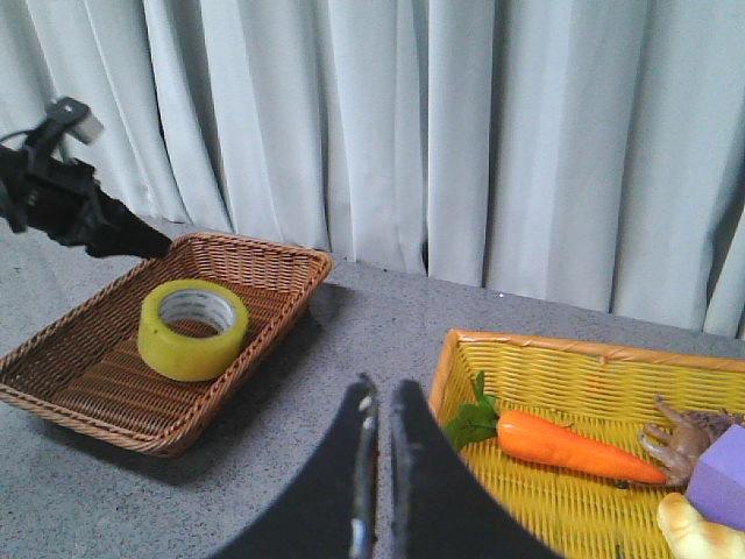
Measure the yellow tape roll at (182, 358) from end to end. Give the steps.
Actual span ≈ 11.2 cm
Opposite edges: (139, 322), (242, 338)
Span in pixels = √((242 − 139)² + (338 − 322)²) = 104 px
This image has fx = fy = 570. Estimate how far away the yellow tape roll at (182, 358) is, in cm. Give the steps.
Distance = focal length × actual span / span in pixels = 570 × 11.2 / 104 = 61.4 cm
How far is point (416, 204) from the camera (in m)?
0.743
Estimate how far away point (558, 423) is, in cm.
55.2
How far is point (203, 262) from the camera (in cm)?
79.2
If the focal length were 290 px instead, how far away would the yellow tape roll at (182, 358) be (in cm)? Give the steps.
Distance = focal length × actual span / span in pixels = 290 × 11.2 / 104 = 31.2 cm
